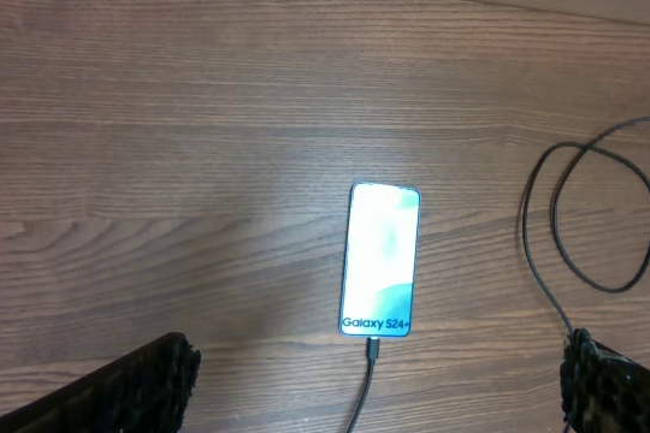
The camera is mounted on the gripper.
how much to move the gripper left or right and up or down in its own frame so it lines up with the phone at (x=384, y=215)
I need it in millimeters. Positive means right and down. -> [1, 110]
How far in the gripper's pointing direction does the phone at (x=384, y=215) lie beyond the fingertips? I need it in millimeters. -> 303
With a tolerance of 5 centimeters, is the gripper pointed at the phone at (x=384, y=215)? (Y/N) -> N
